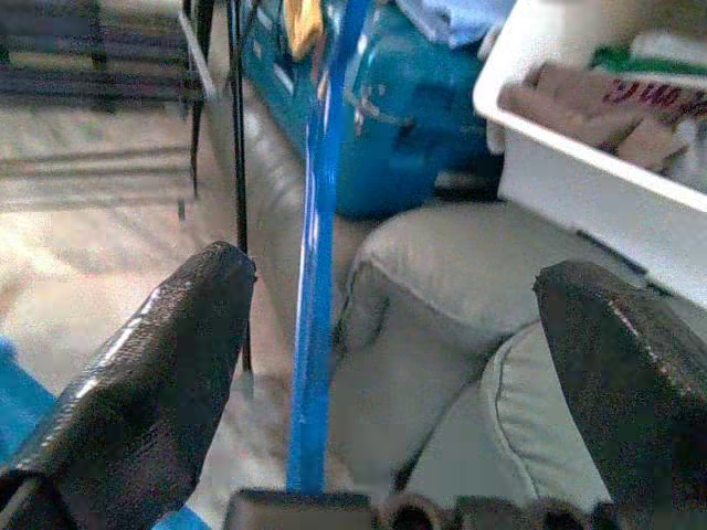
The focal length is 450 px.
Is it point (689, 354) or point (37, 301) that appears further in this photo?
point (37, 301)

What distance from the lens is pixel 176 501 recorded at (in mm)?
71

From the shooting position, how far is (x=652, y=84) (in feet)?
1.630

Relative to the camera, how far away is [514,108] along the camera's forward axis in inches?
20.69

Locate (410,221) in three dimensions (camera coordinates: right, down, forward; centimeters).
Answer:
(6.6, -4.7, 52.9)

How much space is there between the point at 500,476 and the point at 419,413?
0.163 meters

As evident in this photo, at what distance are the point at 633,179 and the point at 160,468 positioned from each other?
478mm

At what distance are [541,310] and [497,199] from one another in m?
0.551

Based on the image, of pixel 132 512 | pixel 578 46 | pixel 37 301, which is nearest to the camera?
pixel 132 512

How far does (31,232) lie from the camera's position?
106.9 cm

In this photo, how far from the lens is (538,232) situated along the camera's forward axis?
531 millimetres

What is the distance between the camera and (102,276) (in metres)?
1.029

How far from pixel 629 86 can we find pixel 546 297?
517 millimetres

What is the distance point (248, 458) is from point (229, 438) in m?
0.051

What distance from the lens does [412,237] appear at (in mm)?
506

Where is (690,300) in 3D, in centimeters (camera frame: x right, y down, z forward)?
(35.3, 4.1, 47.2)

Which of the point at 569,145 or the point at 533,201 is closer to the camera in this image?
the point at 569,145

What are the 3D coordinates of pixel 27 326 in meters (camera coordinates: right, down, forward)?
(-0.655, 0.130, 0.898)

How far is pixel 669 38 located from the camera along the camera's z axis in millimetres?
555

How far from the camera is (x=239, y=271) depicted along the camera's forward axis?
9.5 cm

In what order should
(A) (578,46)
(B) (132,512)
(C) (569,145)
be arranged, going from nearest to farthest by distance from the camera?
(B) (132,512) → (C) (569,145) → (A) (578,46)

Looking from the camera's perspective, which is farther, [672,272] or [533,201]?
[533,201]
